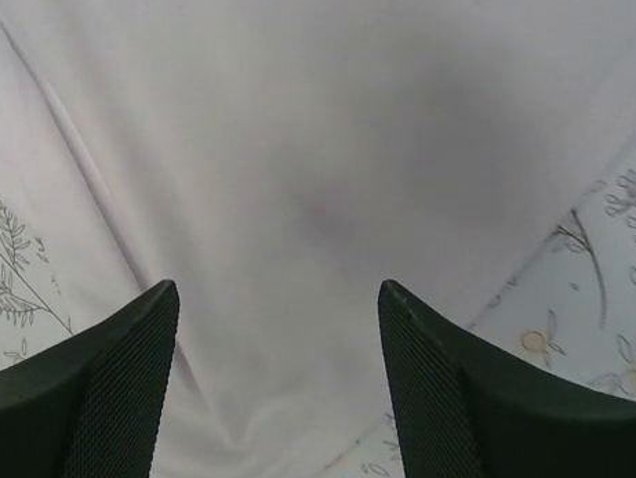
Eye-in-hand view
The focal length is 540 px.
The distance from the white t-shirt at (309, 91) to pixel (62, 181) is 11.9 cm.
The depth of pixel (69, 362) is 8.7 cm.
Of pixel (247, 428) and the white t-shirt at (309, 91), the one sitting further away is pixel (247, 428).
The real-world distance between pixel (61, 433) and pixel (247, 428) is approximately 18.6 cm.
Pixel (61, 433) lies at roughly 7.0 cm from the camera.
